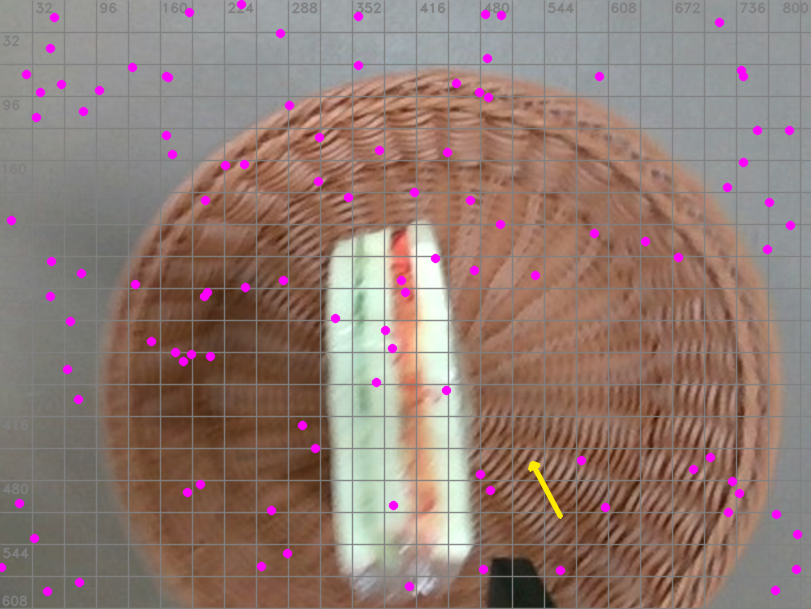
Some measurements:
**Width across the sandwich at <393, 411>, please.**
approximately 5.3 cm

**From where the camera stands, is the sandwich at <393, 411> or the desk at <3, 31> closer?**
the sandwich

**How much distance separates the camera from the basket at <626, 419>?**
approximately 39.4 cm

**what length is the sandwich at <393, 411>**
approximately 15.3 cm

